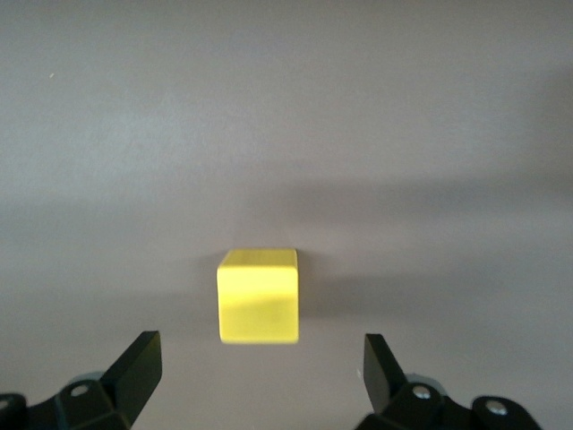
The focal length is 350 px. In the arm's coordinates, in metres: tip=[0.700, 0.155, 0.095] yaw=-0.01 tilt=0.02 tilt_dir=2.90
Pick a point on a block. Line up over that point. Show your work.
Block: pixel (258, 296)
Spot straight below the gripper: (272, 304)
Error right in the image ≈ -0.008 m
Error up in the image ≈ 0.006 m
Image right, in the arm's axes = (cos(yaw), sin(yaw)) = (cos(-0.01), sin(-0.01)) = (1.000, -0.010)
Image up, in the arm's axes = (-sin(yaw), cos(yaw)) = (0.010, 1.000)
Move = error right × image right + error up × image up = -0.008 × (1.000, -0.010) + 0.006 × (0.010, 1.000) = (-0.008, 0.006) m
Target = tip + move = (0.700, 0.155) + (-0.008, 0.006) = (0.692, 0.161) m
Length of the move = √((-0.008)² + 0.006²) = 0.010 m
Lined up already (within 0.02 m)? 0.010 < 0.02, so yes
